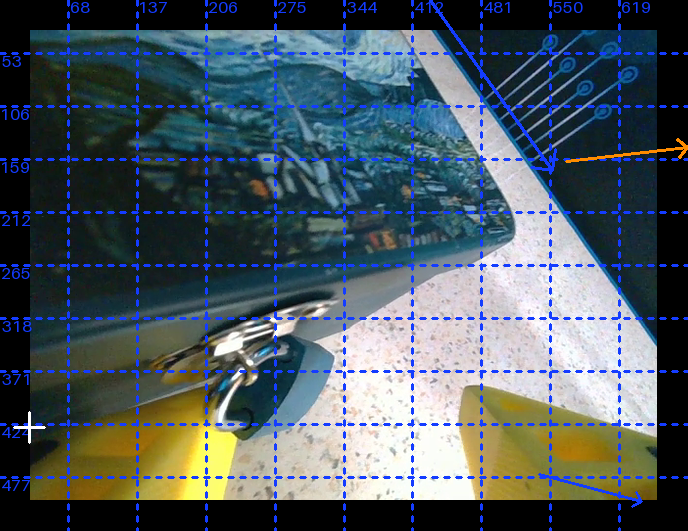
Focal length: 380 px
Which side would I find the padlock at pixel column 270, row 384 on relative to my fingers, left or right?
left
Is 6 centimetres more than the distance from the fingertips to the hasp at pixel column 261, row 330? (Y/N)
Y
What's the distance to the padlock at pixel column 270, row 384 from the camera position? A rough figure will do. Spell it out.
eight centimetres
